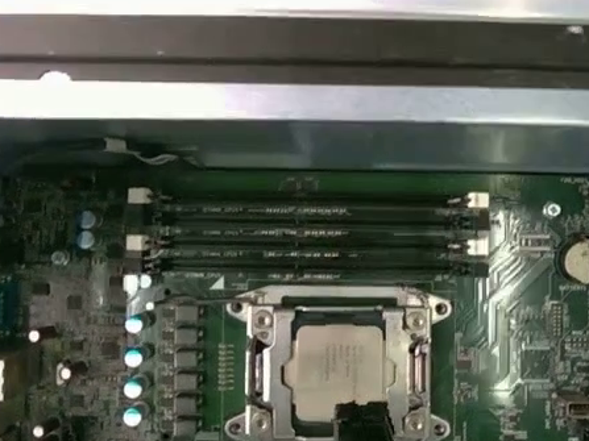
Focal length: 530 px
Which one is less deep in the scene, the surface at (453, 111) or the surface at (59, 282)?
A: the surface at (453, 111)
B: the surface at (59, 282)
A
Along the viewing direction, how far away is the socket @ (339, 365)?
A: 23.2 centimetres
B: 44.6 centimetres
A
Range to the surface at (194, 328)?
A: 23.8 centimetres
B: 37.2 centimetres
C: 58.1 centimetres
D: 15.2 centimetres
A
Let me know the depth of the surface at (145, 159).
A: 14.4 centimetres
B: 35.0 centimetres
C: 22.4 centimetres
C
is the surface at (66, 296) closer than 61 centimetres to the camera
A: Yes
B: No
A
